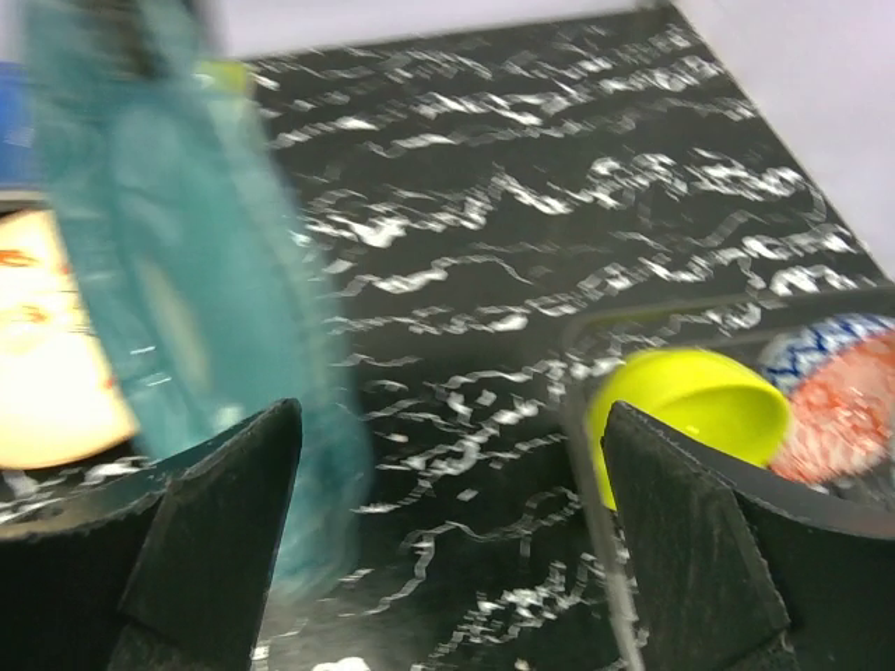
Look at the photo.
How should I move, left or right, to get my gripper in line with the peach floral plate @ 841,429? right
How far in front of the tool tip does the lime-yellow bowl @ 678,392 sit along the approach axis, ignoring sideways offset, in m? 0.067
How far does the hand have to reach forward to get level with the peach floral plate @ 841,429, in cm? 10.5
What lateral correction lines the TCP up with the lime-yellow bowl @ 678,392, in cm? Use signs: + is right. 10.9
